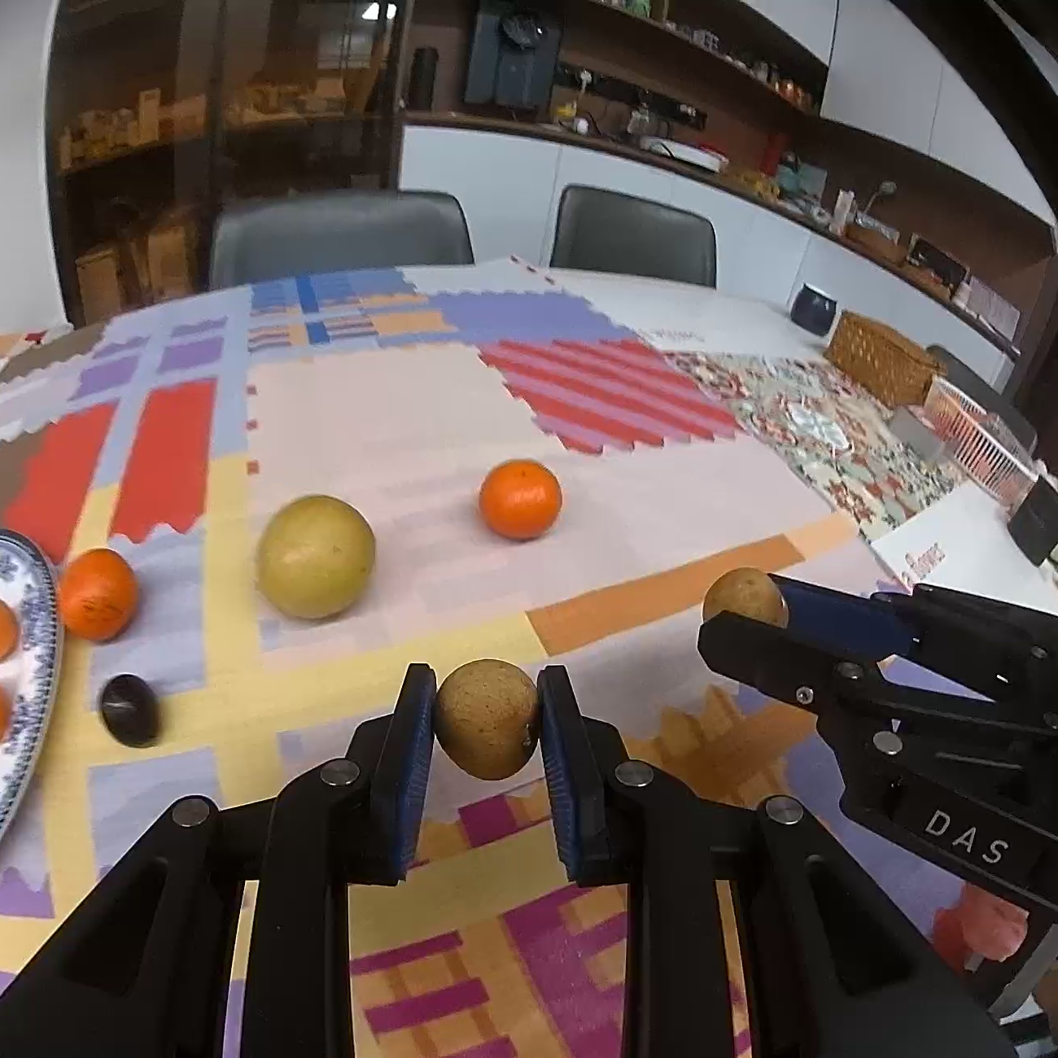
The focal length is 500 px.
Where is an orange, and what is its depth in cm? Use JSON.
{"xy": [98, 592], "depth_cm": 15.9}
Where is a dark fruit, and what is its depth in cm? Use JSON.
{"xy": [130, 710], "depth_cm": 13.9}
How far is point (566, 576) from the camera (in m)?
0.236
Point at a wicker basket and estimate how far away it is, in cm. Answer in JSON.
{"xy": [879, 367], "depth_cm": 53.8}
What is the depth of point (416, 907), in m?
0.130
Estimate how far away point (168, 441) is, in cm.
27.3
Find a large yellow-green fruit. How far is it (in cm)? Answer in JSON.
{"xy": [317, 558], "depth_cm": 17.6}
